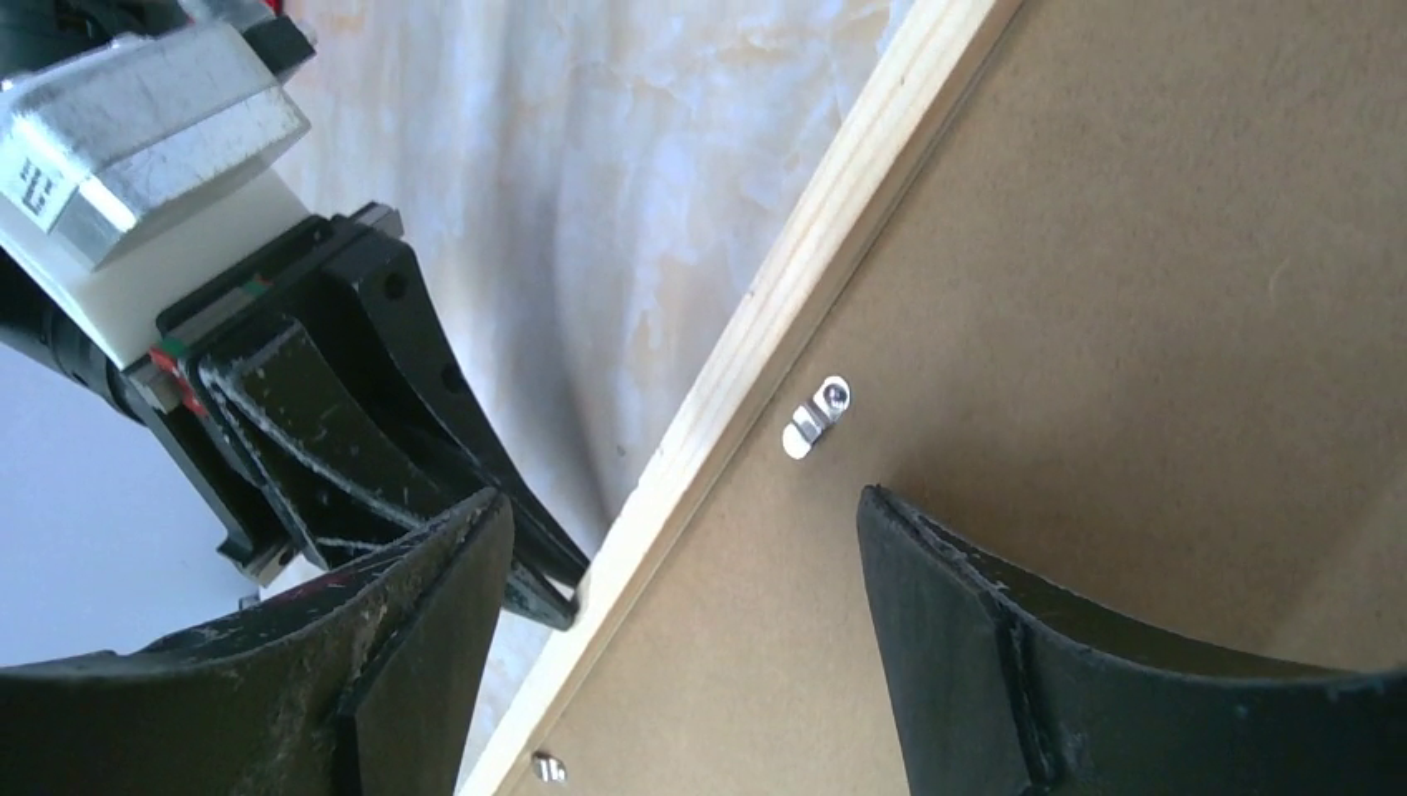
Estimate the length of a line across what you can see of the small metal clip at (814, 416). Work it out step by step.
Actual size ≈ 2.3 cm
Edge pixels: (785, 450), (846, 381)
Size in the image = √((846 − 785)² + (450 − 381)²) = 92 px
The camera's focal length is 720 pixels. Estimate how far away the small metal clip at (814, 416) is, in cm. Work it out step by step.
Distance from the camera = focal length × actual size ÷ size in the image = 720 × 2.3 ÷ 92 = 18.0 cm
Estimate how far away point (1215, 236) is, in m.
0.113
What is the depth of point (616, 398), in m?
0.230
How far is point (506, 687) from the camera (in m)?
0.308
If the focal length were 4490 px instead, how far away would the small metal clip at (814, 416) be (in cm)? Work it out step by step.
Distance from the camera = focal length × actual size ÷ size in the image = 4490 × 2.3 ÷ 92 = 112.2 cm
